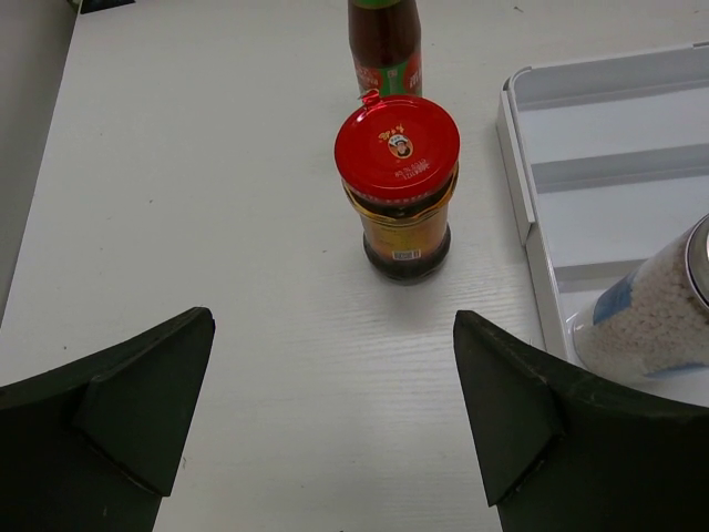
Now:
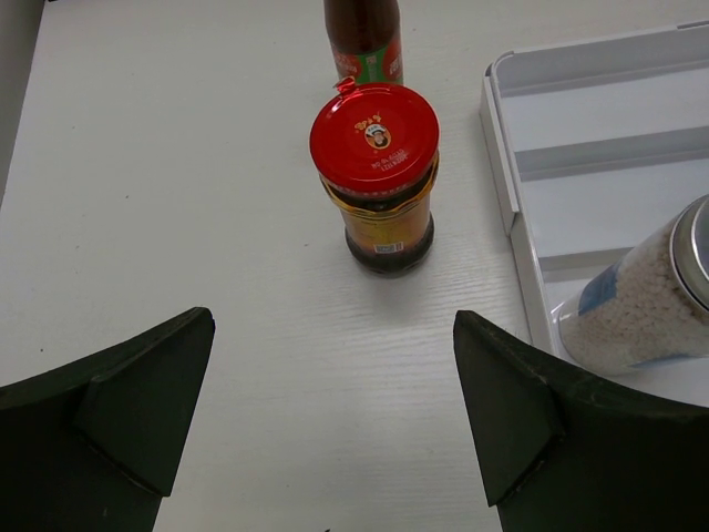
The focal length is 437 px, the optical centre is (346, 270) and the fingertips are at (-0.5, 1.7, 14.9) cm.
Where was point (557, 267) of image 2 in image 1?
[573, 278]
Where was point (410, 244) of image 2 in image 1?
[427, 251]
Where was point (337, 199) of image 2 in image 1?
[358, 205]
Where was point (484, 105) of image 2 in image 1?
[501, 118]
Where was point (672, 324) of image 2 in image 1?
[687, 332]
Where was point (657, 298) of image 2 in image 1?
[672, 307]
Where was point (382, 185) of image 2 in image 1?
[404, 193]
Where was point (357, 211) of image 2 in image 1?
[378, 217]
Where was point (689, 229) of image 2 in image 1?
[704, 240]
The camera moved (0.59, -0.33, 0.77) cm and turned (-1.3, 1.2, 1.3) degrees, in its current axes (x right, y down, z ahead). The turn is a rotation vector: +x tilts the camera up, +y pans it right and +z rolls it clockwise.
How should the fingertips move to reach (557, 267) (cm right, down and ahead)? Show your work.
Same point in image 1: (573, 278)
Lens distortion: small
Without the rotation = (573, 278) rotated by (1.3, -1.2, -1.3) degrees = (562, 263)
Disparity in x = 562 - 557 = 5 px, too small to triangulate
Estimated depth ~ 30.5 cm
Right of the camera ~ 14.9 cm
Down from the camera ~ -0.2 cm
From the fingertips = (right, down, depth) - fingertips = (14.9, -0.2, 30.5) - (-0.5, 1.7, 14.9) = (15.4, -1.9, 15.6) cm
Would closing now pinch that exact spot? no
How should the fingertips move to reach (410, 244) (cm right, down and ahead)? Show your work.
Same point in image 1: (427, 251)
Lens distortion: small
Without the rotation = (427, 251) rotated by (1.3, -1.2, -1.3) degrees = (417, 239)
Disparity in x = 417 - 410 = 7 px, too small to triangulate
Estimated depth ~ 28.8 cm
Right of the camera = (x - centre x) * depth / focal length = (410 - 346) * 28.8 / 437 = 4.2 cm
Down from the camera = (y - centre y) * depth / focal length = (244 - 270) * 28.8 / 437 = -1.7 cm
From the fingertips = (right, down, depth) - fingertips = (4.2, -1.7, 28.8) - (-0.5, 1.7, 14.9) = (4.7, -3.4, 13.9) cm
Would closing now pinch that exact spot? no
